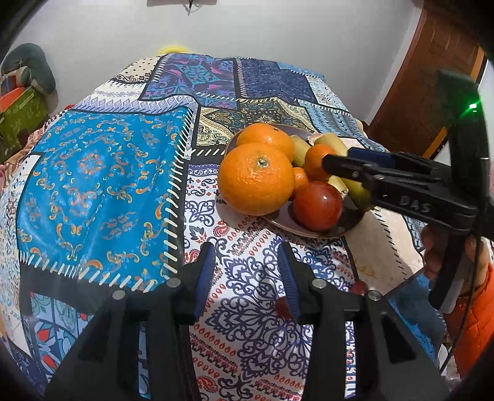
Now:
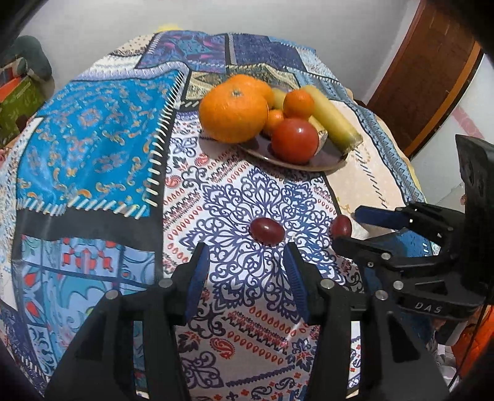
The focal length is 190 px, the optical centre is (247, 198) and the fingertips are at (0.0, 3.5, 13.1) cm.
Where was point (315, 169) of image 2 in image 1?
[336, 236]
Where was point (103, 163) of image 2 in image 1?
[112, 228]
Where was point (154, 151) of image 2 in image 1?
[168, 220]
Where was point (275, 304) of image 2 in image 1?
[297, 371]
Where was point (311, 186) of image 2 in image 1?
[330, 251]
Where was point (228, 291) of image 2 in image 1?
[255, 363]
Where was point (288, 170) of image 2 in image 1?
[311, 238]
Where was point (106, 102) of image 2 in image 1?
[108, 145]
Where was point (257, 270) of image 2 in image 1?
[282, 344]
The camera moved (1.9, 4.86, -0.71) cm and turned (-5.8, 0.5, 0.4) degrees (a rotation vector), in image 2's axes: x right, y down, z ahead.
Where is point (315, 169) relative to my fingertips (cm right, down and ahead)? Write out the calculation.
In image 1: (336, 236)
Lens distortion: too large to triangulate
Depth by eye ~ 18.3 cm
Right of the camera ~ 6.8 cm
Down from the camera ~ -3.0 cm
Offset = (right, down, depth) - fingertips = (6.8, -3.0, 18.3) - (0.0, 3.5, 13.1) = (6.8, -6.5, 5.2) cm
Is that point where the fingertips would close? no
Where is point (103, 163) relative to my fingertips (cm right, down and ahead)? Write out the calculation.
In image 1: (112, 228)
Lens distortion: too large to triangulate
Depth by eye ~ 14.8 cm
Right of the camera ~ -14.4 cm
Down from the camera ~ -3.5 cm
Offset = (right, down, depth) - fingertips = (-14.4, -3.5, 14.8) - (0.0, 3.5, 13.1) = (-14.4, -7.0, 1.7) cm
Is that point where the fingertips would close? no
